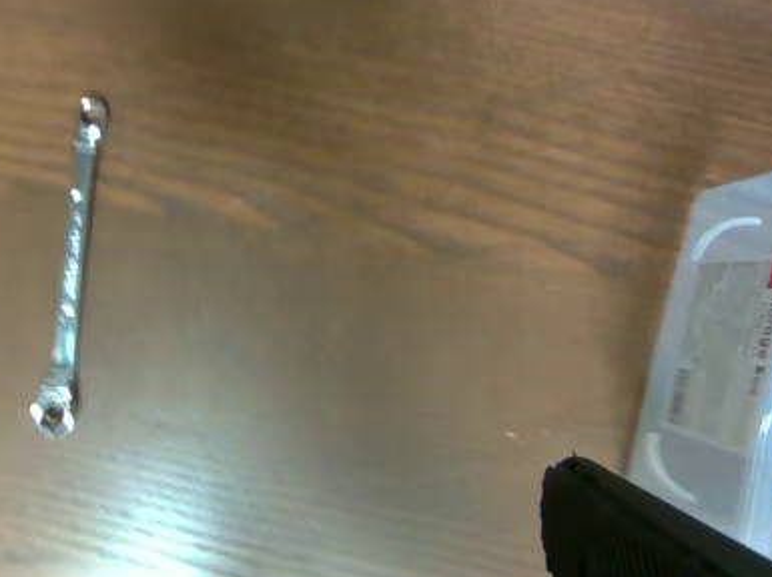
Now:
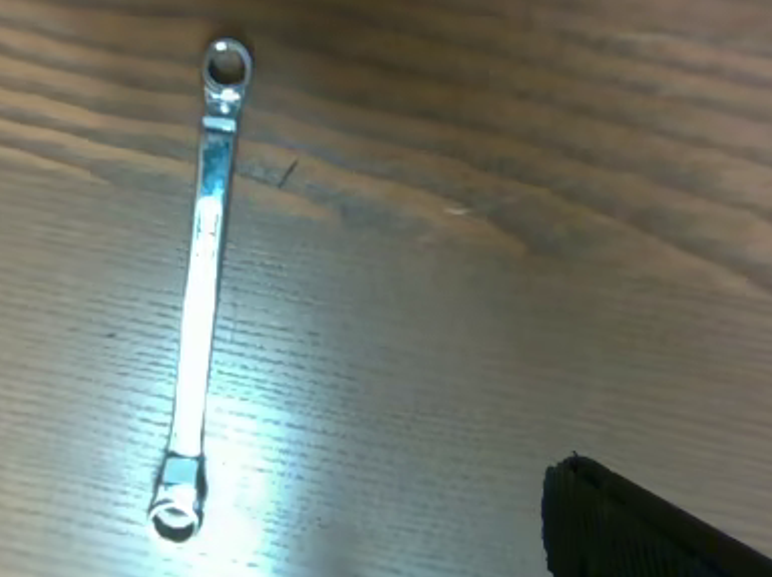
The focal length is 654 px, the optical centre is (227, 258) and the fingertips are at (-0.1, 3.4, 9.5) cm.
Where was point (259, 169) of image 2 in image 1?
[113, 179]
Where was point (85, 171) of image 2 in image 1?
[5, 183]
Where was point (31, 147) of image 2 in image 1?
out of view
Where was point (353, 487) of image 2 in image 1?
[179, 395]
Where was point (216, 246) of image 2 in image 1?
[84, 232]
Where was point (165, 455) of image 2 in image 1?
[48, 367]
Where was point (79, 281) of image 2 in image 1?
out of view
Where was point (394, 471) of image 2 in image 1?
[206, 382]
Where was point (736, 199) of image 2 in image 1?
[403, 192]
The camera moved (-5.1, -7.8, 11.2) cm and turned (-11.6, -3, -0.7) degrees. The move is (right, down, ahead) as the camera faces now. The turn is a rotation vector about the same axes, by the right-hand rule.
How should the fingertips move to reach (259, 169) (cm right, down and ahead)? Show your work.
Same point in image 1: (113, 179)
Lens distortion: small
Without the rotation = (113, 179) rotated by (11.6, 3, 0.7) degrees = (145, 39)
Disparity in y = 39 - 169 = -130 px
Pixels from centre = 39 - 258 = -219 px
Depth = (focal length * move down - pixels from centre * move ahead) / disparity = (654 * (-7.8) - (-219) * 11.2) / (-130) = (-5101.2 - (-2452.8)) / (-130) = -2648.4 / (-130) = 20.4 cm
Right of the camera = (x - centre x) * depth / focal length = (259 - 227) * 20.4 / 654 = 1.0 cm
Down from the camera = (y - centre y) * depth / focal length = (169 - 258) * 20.4 / 654 = -2.8 cm
Offset = (right, down, depth) - fingertips = (1.0, -2.8, 20.4) - (-0.1, 3.4, 9.5) = (1.1, -6.2, 10.9) cm
Between the fingers? no
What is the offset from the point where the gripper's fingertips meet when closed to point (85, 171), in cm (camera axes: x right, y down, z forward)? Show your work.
Same point in image 1: (5, 183)
Lens distortion: small
Without the rotation = (5, 183) rotated by (11.6, 3, 0.7) degrees = (35, 44)
Disparity in y = 44 - 171 = -127 px
Pixels from centre = 44 - 258 = -214 px
Depth = (focal length * move down - pixels from centre * move ahead) / disparity = (654 * (-7.8) - (-214) * 11.2) / (-127) = (-5101.2 - (-2396.8)) / (-127) = -2704.4 / (-127) = 21.3 cm
Right of the camera = (x - centre x) * depth / focal length = (85 - 227) * 21.3 / 654 = -4.6 cm
Down from the camera = (y - centre y) * depth / focal length = (171 - 258) * 21.3 / 654 = -2.8 cm
Offset = (right, down, depth) - fingertips = (-4.6, -2.8, 21.3) - (-0.1, 3.4, 9.5) = (-4.5, -6.2, 11.8) cm
Between the fingers? no
